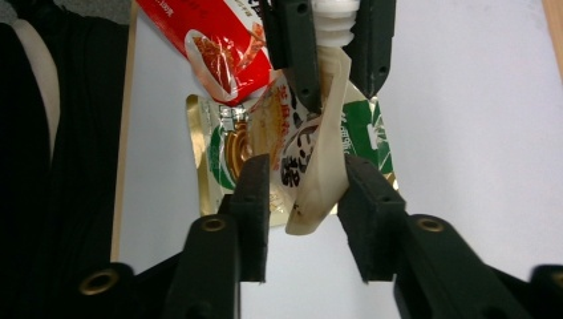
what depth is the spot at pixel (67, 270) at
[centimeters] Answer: Maybe 27.3 centimeters.
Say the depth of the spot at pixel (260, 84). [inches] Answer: The camera is 10.4 inches from the spot at pixel (260, 84).
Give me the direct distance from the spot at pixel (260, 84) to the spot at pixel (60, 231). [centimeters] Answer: My estimate is 24.1 centimeters.
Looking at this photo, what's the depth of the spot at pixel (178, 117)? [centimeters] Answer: I'd estimate 25.6 centimeters.
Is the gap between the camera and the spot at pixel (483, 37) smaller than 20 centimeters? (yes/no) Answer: no
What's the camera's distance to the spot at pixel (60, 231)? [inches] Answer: About 11.0 inches from the camera.
